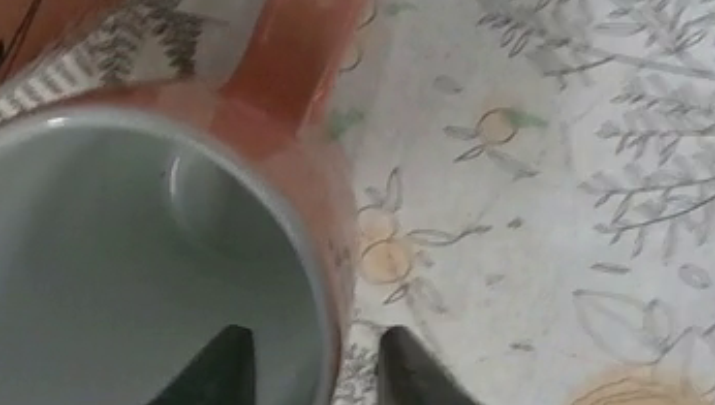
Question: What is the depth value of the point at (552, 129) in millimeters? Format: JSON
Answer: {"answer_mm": 203}

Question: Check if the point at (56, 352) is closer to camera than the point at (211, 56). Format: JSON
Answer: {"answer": true}

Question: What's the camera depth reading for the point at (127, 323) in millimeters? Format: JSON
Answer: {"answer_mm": 176}

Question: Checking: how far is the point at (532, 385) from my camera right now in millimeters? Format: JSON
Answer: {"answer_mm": 222}

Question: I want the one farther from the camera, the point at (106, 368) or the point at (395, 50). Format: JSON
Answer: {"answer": "point at (395, 50)"}

